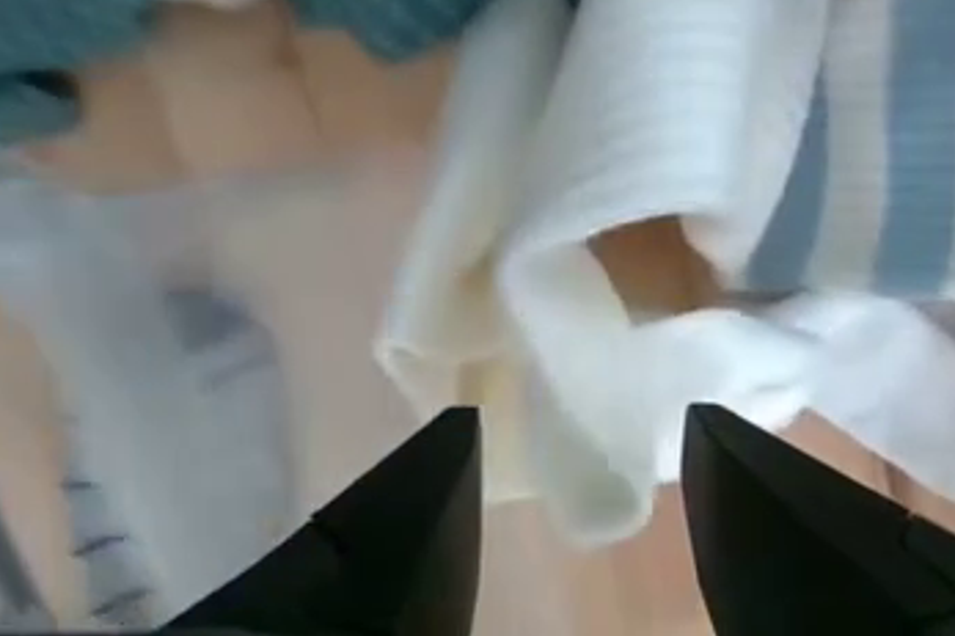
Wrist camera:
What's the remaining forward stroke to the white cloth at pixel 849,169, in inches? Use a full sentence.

The forward distance from the fingertips along the gripper's pointing direction to the white cloth at pixel 849,169 is 3 inches.

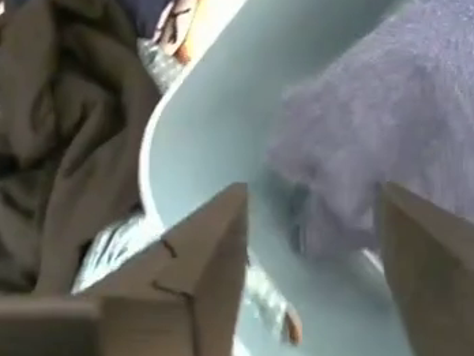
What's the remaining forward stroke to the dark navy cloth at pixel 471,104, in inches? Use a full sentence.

The forward distance from the fingertips along the gripper's pointing direction to the dark navy cloth at pixel 471,104 is 3 inches.

